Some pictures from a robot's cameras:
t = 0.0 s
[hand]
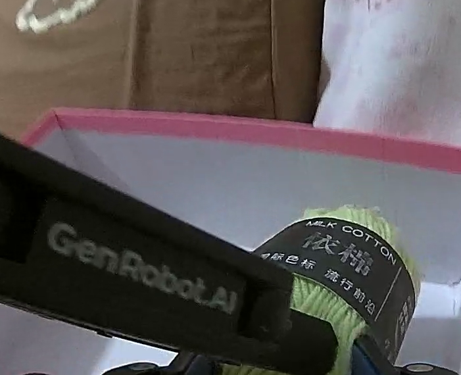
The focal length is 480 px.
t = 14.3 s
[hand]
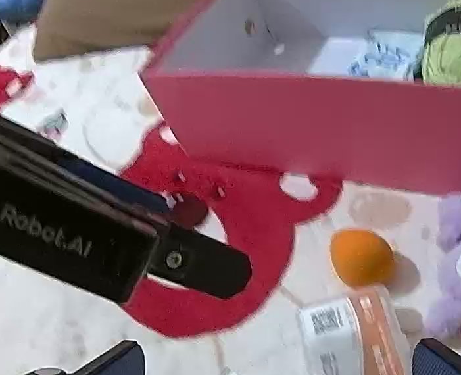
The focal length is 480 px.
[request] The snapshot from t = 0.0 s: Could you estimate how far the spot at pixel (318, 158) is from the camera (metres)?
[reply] 0.257 m.
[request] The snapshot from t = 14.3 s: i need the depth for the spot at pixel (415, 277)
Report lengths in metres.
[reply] 0.309 m.
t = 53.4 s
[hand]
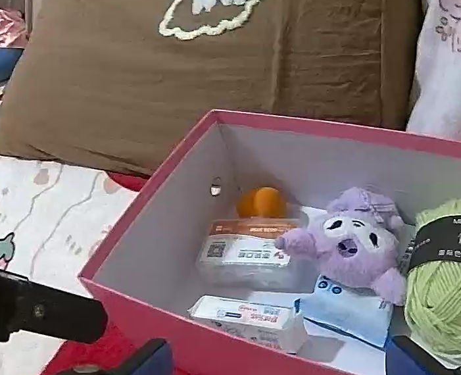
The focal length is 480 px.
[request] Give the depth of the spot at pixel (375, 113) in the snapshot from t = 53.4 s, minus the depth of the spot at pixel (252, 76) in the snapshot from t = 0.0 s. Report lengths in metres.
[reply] 0.115 m.
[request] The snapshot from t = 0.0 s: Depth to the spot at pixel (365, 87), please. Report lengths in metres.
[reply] 0.257 m.
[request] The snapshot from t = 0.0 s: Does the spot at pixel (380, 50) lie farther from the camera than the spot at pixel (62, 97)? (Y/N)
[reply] N.
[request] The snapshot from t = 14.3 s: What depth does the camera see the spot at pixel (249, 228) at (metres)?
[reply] 0.390 m.
